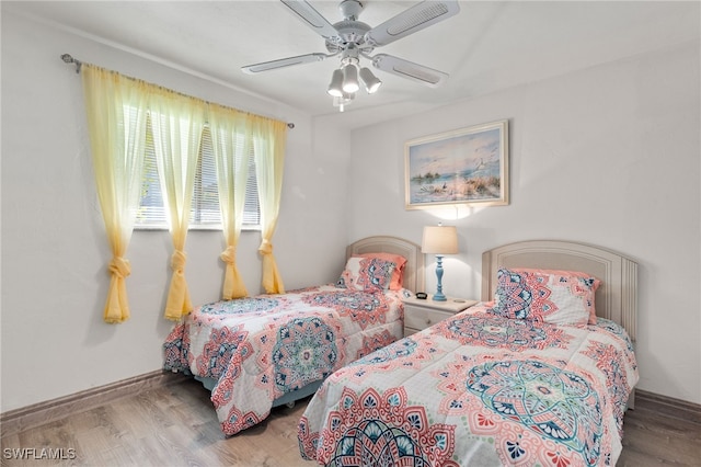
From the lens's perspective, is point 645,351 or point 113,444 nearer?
point 113,444

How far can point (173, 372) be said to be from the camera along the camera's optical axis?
2.70m

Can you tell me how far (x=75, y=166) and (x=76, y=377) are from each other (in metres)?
1.40

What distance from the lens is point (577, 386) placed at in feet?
4.64

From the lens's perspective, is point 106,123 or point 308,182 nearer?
point 106,123

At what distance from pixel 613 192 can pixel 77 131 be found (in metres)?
3.79

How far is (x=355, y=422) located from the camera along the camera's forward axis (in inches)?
54.6

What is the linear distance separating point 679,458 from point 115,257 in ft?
11.9

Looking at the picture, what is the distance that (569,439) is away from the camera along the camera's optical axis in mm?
1095

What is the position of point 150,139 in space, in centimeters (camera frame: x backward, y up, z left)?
(-262, 71, 152)

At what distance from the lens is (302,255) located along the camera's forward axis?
12.3ft

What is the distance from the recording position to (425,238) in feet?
10.4

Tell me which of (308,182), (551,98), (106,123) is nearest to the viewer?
(106,123)

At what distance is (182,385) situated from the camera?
2723 millimetres

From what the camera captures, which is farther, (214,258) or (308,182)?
(308,182)

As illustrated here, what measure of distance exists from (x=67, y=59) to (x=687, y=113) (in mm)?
4083

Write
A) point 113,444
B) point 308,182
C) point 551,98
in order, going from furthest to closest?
point 308,182, point 551,98, point 113,444

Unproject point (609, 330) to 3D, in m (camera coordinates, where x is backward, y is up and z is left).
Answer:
(-2.25, -0.63, -1.70)

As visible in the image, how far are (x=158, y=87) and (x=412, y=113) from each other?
236 centimetres

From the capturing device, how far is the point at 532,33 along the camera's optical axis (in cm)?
218

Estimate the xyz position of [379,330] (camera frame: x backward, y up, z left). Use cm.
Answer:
(-291, -82, -25)

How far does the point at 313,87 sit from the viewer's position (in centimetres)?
305

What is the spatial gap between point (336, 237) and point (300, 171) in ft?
2.96
